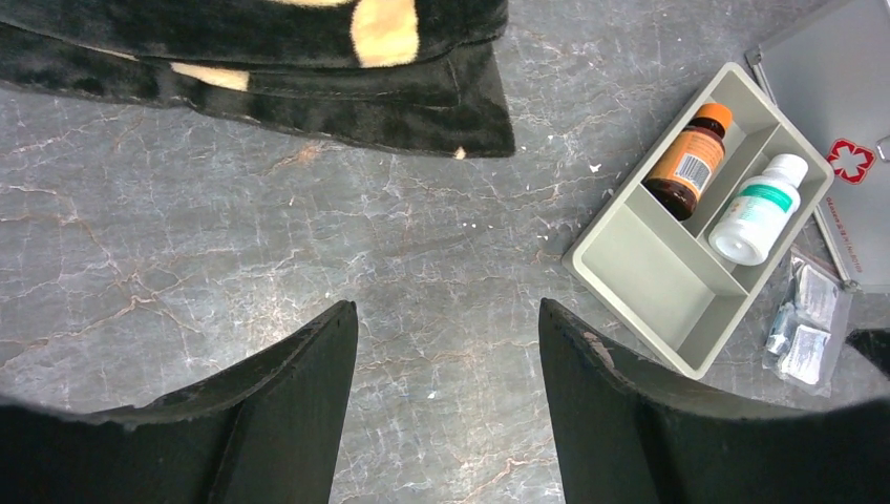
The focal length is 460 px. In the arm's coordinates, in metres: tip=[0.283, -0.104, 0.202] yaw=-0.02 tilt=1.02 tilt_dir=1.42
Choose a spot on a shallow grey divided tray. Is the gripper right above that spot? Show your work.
Shallow grey divided tray: pixel (678, 293)
Going straight down, the gripper lands at: (392, 310)
Error right in the image ≈ 0.243 m
Error up in the image ≈ 0.013 m
Image right, in the arm's axes = (cos(yaw), sin(yaw)) = (cos(-0.02), sin(-0.02)) = (1.000, -0.020)
Image up, in the arm's axes = (-sin(yaw), cos(yaw)) = (0.020, 1.000)
Move = error right × image right + error up × image up = 0.243 × (1.000, -0.020) + 0.013 × (0.020, 1.000) = (0.243, 0.008) m
Goal = tip + move = (0.283, -0.104) + (0.243, 0.008) = (0.526, -0.096) m
Length of the move = √(0.243² + 0.008²) = 0.243 m
Lined up (within 0.02 m)? 0.243 ≥ 0.02, so no
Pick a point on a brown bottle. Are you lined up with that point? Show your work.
Brown bottle: pixel (684, 170)
Going straight down, the gripper lands at: (392, 310)
Error right in the image ≈ 0.218 m
Error up in the image ≈ 0.105 m
Image right, in the arm's axes = (cos(yaw), sin(yaw)) = (cos(-0.02), sin(-0.02)) = (1.000, -0.020)
Image up, in the arm's axes = (-sin(yaw), cos(yaw)) = (0.020, 1.000)
Move = error right × image right + error up × image up = 0.218 × (1.000, -0.020) + 0.105 × (0.020, 1.000) = (0.220, 0.101) m
Goal = tip + move = (0.283, -0.104) + (0.220, 0.101) = (0.503, -0.003) m
Length of the move = √(0.220² + 0.101²) = 0.242 m
Lined up (within 0.02 m)? 0.242 ≥ 0.02, so no
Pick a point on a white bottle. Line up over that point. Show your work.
White bottle: pixel (751, 223)
Going straight down, the gripper lands at: (392, 310)
Error right in the image ≈ 0.280 m
Error up in the image ≈ 0.067 m
Image right, in the arm's axes = (cos(yaw), sin(yaw)) = (cos(-0.02), sin(-0.02)) = (1.000, -0.020)
Image up, in the arm's axes = (-sin(yaw), cos(yaw)) = (0.020, 1.000)
Move = error right × image right + error up × image up = 0.280 × (1.000, -0.020) + 0.067 × (0.020, 1.000) = (0.281, 0.061) m
Goal = tip + move = (0.283, -0.104) + (0.281, 0.061) = (0.564, -0.043) m
Length of the move = √(0.281² + 0.061²) = 0.288 m
Lined up already (within 0.02 m)? 0.288 ≥ 0.02, so no
